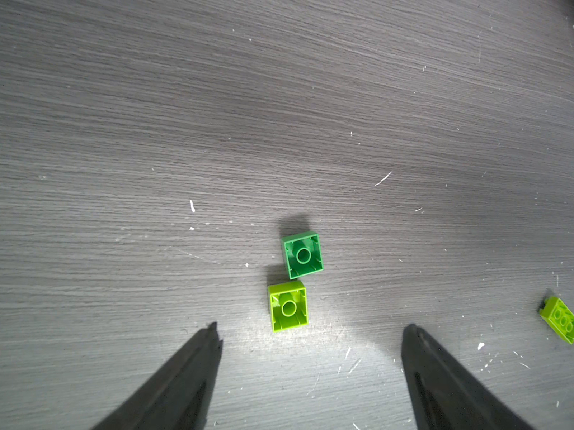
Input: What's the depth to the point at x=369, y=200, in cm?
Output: approximately 24.4 cm
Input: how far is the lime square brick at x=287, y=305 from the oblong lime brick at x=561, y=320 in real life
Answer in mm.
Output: approximately 389 mm
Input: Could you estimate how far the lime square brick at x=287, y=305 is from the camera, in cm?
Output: approximately 21.9 cm
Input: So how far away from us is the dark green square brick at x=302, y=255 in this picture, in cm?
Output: approximately 22.0 cm
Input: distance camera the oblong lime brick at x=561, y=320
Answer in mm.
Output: approximately 304 mm
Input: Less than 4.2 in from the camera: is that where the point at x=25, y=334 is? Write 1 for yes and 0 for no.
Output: 0
